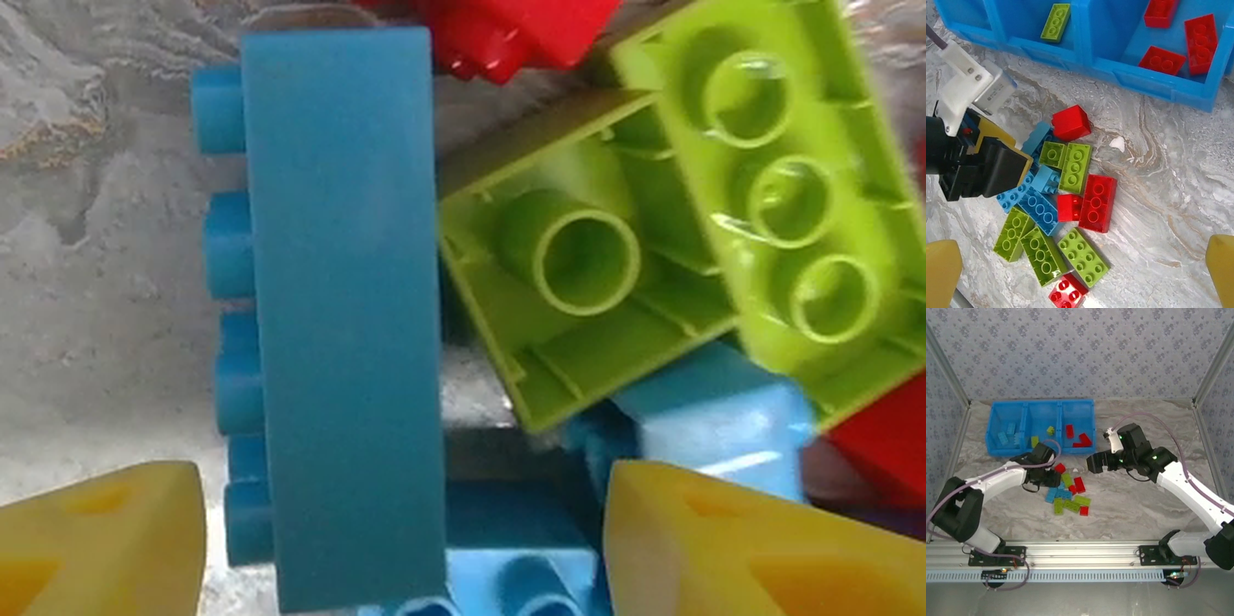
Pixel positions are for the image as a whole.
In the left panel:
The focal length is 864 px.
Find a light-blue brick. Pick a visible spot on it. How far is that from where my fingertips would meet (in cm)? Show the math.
Where the fingertips would meet: at (404, 509), depth ≈ 9.3 cm
Light-blue brick: at (336, 315), depth ≈ 9.0 cm
Forward = object depth - fingertip depth = 9.0 - 9.3 = -0.3 cm
Right of the fingertips ≈ -0.7 cm
Down from the fingertips ≈ -2.2 cm
Total distance = √(forward² + right² + down²) = √((-0.3)² + (-0.7)² + (-2.2)²) = 2.3 cm
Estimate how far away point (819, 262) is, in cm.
12.0
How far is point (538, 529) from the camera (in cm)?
11.7
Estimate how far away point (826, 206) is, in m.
0.119
